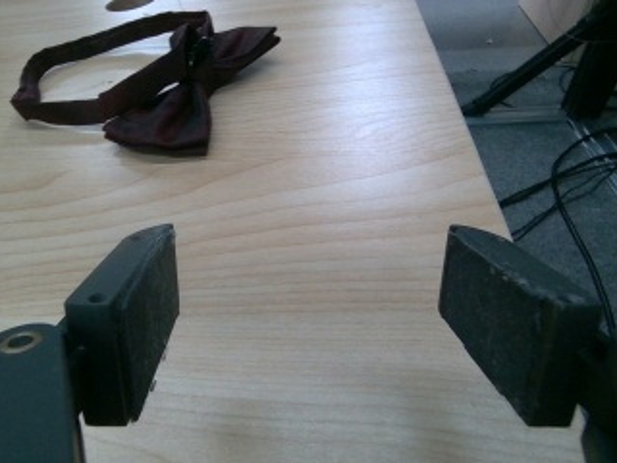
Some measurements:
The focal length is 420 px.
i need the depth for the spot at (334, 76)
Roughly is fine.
Roughly 0.25 metres from the viewpoint.
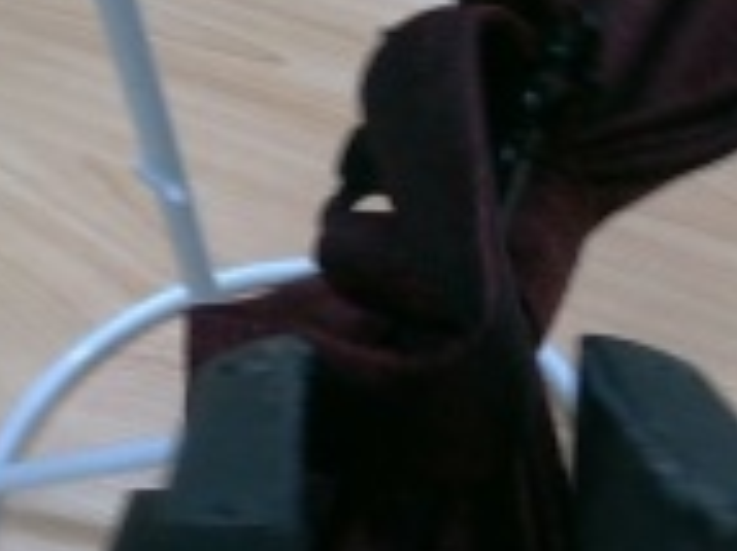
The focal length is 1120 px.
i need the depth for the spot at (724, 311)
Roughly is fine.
Roughly 0.25 metres from the viewpoint.
